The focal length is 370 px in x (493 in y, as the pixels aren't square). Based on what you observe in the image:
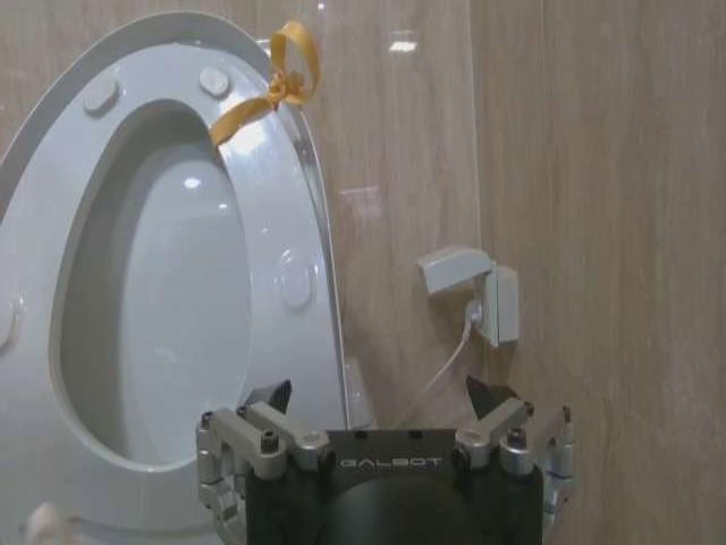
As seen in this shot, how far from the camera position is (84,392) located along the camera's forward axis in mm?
386

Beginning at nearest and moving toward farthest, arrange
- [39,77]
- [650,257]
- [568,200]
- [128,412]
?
1. [650,257]
2. [128,412]
3. [568,200]
4. [39,77]

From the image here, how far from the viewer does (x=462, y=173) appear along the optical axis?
0.690 meters

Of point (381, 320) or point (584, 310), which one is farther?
point (381, 320)

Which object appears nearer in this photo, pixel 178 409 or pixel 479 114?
pixel 178 409

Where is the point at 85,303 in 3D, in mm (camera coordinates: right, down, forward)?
(-308, 19, 398)

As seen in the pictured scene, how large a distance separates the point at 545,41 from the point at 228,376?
1.736 ft

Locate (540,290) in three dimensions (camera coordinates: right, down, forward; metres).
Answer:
(0.260, 0.011, 0.549)

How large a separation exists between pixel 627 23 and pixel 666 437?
0.993ft

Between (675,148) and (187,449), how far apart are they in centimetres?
53.3

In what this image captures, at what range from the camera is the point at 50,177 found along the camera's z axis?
1.299 ft

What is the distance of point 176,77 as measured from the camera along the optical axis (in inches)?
16.64

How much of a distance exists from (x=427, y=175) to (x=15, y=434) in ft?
2.025

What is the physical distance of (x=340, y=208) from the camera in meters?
0.689

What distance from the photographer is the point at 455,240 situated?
2.261 feet

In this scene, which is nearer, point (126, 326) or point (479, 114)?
point (126, 326)

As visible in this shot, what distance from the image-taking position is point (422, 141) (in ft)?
2.271

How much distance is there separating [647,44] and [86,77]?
0.612 meters

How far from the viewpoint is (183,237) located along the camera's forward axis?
43.9 centimetres

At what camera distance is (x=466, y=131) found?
0.692 metres

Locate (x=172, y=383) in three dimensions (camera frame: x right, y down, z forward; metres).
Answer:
(-0.225, 0.089, 0.423)

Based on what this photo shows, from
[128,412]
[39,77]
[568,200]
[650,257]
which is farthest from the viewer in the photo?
[39,77]

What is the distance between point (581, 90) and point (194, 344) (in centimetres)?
51.0
